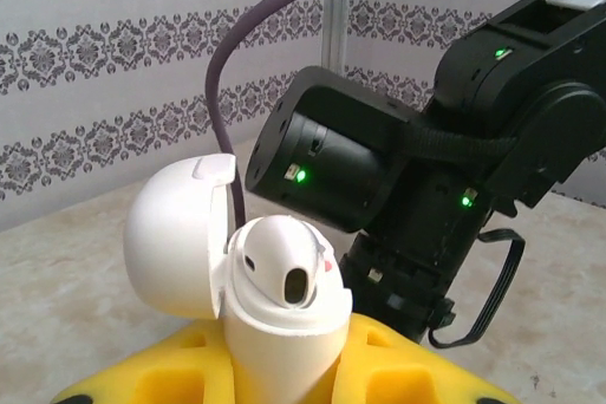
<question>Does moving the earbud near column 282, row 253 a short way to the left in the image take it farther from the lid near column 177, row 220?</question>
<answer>No</answer>
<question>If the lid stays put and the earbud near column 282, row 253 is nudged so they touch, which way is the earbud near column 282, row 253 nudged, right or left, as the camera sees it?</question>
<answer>Left</answer>
